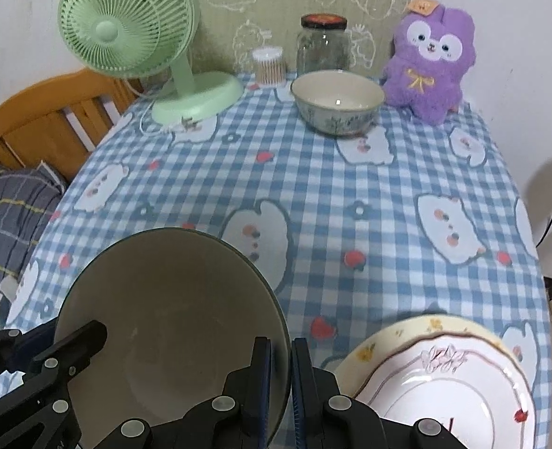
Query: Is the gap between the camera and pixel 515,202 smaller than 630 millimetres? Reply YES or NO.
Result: YES
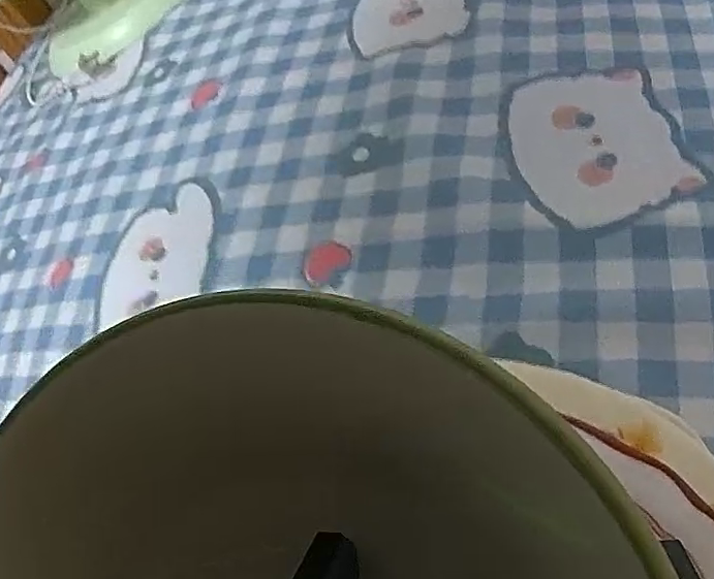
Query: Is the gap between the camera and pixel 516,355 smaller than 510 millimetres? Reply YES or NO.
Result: YES
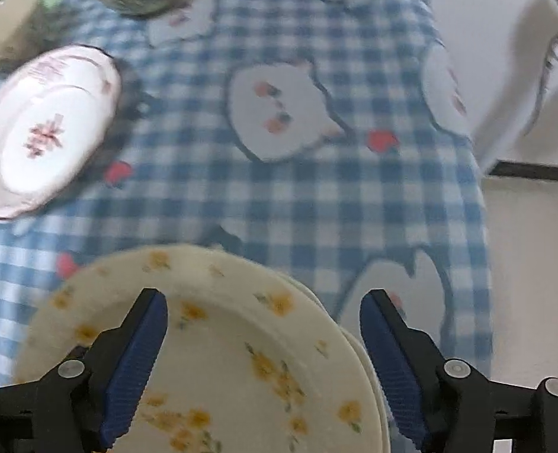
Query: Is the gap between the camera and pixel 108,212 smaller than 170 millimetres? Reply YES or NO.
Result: NO
